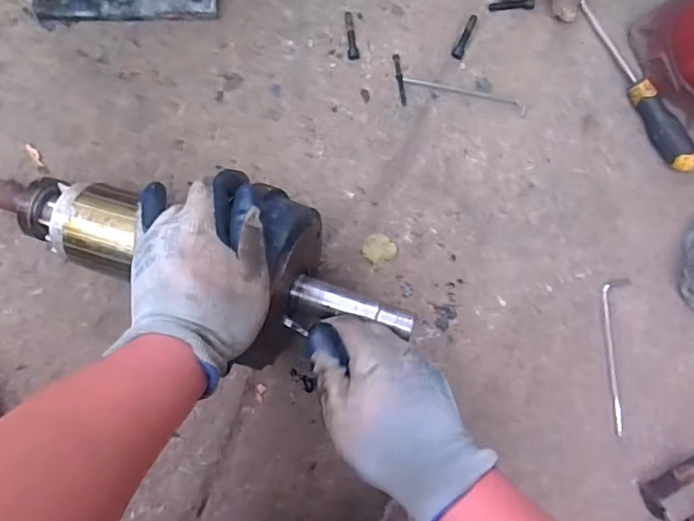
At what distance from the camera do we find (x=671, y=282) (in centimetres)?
60.8

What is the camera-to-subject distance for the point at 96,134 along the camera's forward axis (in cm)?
53.9

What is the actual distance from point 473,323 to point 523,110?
0.801ft

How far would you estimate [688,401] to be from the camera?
63.1cm

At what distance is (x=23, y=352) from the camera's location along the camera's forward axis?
0.54m

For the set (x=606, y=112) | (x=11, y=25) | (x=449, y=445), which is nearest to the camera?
(x=449, y=445)

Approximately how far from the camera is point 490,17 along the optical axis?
0.57 m

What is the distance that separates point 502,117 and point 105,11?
16.70 inches

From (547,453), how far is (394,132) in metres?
0.42

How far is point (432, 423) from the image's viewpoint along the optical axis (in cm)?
34.2

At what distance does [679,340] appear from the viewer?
24.51 inches

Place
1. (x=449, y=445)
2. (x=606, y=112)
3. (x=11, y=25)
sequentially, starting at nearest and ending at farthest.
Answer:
(x=449, y=445)
(x=11, y=25)
(x=606, y=112)

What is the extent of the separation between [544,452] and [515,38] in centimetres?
47.7

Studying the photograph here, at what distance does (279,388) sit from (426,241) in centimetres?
22.9

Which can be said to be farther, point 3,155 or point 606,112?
point 606,112

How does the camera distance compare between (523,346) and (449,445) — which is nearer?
(449,445)

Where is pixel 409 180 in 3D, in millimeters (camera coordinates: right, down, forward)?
(68, -87, 564)

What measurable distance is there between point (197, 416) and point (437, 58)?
1.522ft

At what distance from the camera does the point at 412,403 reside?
1.130ft

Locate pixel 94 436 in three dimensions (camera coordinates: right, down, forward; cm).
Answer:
(-11.2, 7.8, 22.5)

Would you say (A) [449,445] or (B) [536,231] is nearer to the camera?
(A) [449,445]

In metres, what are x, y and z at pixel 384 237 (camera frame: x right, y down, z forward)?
(0.041, -0.025, 0.555)

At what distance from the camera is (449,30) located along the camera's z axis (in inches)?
22.26
